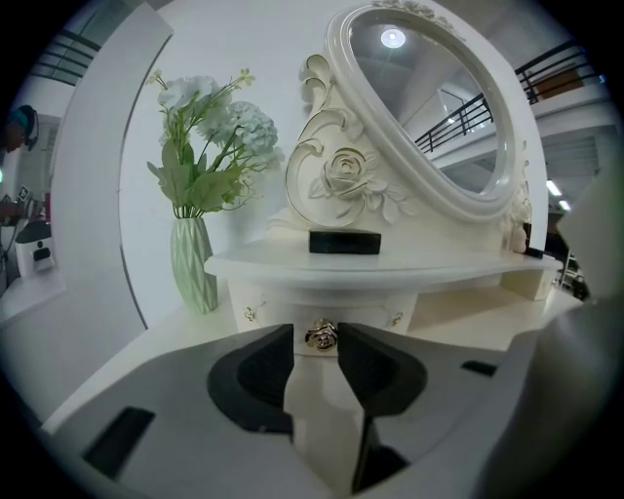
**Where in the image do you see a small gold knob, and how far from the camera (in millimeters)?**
(321, 334), 94 mm

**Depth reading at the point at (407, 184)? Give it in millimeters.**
The camera sees the point at (407, 184) at a depth of 191 mm.

